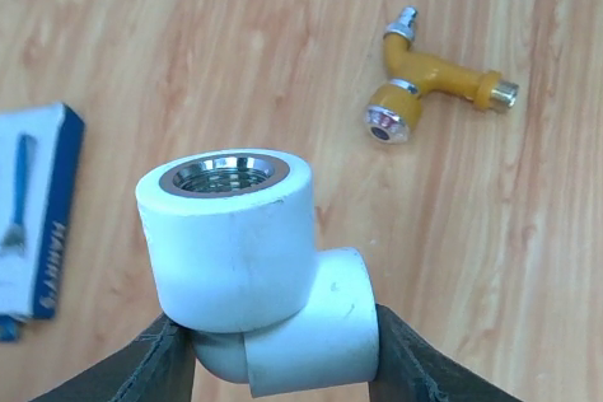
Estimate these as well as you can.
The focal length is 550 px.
(1) Tell me if the yellow valve is up or down from the white elbow fitting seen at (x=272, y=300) in this photo.
Solution: up
(2) Where the white elbow fitting is the reference, is the yellow valve right or left of it in the photo?
Solution: right
(3) is the white elbow fitting less than 9.4 centimetres across
Solution: yes
